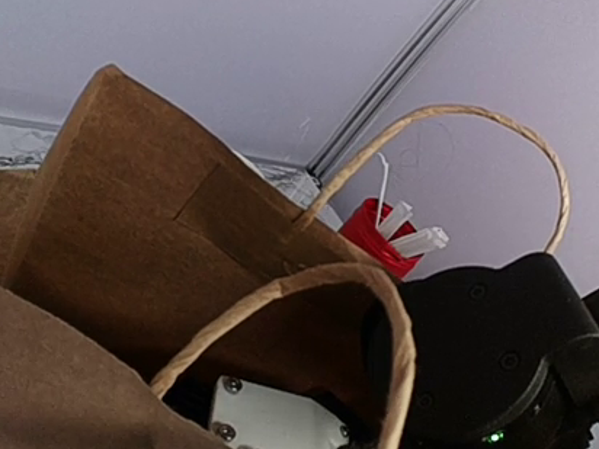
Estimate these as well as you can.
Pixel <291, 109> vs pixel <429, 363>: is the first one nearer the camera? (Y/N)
N
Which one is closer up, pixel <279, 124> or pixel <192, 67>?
Pixel <192, 67>
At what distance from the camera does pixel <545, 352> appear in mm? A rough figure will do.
121 mm
